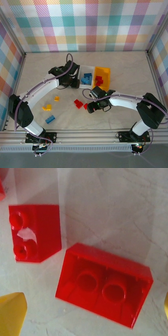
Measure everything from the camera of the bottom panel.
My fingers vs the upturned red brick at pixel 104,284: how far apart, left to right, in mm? 5 mm to the right
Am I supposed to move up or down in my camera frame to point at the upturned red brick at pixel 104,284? up
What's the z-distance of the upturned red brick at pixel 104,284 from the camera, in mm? around 87 mm
